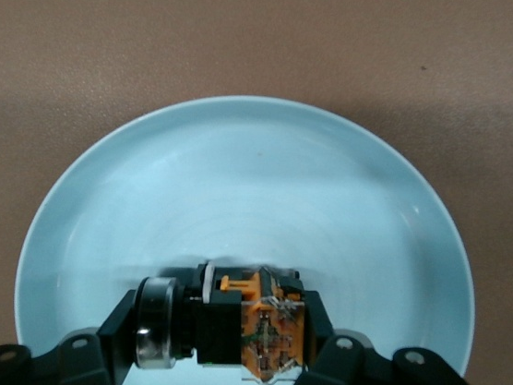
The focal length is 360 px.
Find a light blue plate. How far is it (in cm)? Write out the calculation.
Location: (236, 179)
Opposite edges: (35, 219), (460, 240)
Size in pixels = √((460 − 35)² + (240 − 219)²) = 426 px
True size ≈ 16.7 cm
Distance from the camera = focal length × true size ÷ size in pixels = 360 × 16.7 ÷ 426 = 14.1 cm
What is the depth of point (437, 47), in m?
0.144
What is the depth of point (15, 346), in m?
0.107
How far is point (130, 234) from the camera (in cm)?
15.6
